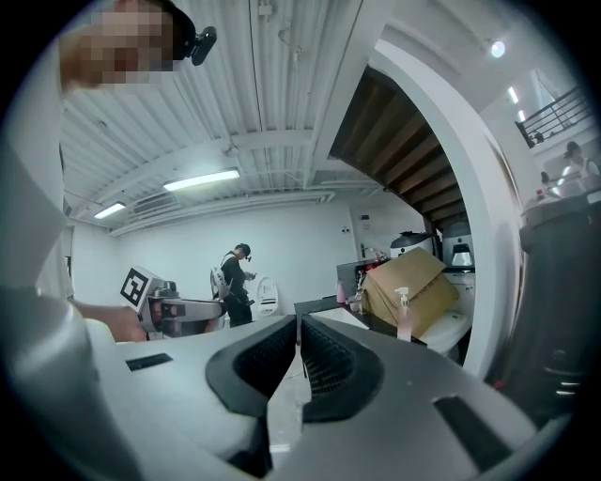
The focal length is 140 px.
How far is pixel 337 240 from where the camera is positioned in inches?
122.36

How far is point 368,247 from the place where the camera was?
3201mm

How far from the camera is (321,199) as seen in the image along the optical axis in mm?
3004

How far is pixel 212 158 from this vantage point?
1605 mm

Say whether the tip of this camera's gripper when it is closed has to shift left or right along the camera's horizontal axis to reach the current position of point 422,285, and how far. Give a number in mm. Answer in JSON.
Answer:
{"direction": "right", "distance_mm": 685}

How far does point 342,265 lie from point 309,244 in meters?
1.396

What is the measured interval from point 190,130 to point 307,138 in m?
1.463

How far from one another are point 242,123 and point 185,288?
3.227 m

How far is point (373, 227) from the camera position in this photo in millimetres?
3288

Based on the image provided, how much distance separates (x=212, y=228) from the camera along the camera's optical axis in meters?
2.749

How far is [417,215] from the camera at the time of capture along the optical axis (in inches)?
135.33

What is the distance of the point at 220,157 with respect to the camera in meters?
1.630

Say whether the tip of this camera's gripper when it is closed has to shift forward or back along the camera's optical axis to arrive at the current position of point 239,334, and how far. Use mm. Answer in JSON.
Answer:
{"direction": "back", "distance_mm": 36}

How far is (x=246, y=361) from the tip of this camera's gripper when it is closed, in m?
0.056

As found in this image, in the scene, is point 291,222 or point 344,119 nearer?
point 344,119

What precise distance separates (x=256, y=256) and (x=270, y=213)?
0.950 m

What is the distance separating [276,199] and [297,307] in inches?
82.47

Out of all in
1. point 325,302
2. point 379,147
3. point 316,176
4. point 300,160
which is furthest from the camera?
point 316,176

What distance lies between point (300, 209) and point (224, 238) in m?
1.732

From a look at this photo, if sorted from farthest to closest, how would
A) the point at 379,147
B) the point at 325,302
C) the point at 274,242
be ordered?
1. the point at 274,242
2. the point at 379,147
3. the point at 325,302

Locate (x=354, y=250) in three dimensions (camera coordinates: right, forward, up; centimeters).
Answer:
(123.9, 313.3, -17.4)

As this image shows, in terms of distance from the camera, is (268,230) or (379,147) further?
(268,230)

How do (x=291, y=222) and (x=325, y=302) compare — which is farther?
(x=291, y=222)

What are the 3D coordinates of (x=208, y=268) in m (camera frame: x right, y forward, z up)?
(-1.918, 2.625, -0.531)

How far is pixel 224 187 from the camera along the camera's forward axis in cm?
246.2

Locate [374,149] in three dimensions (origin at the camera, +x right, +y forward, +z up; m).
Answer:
(0.964, 1.535, 1.223)

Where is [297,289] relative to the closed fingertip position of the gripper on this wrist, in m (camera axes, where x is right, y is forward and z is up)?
(-0.067, 2.724, -0.919)
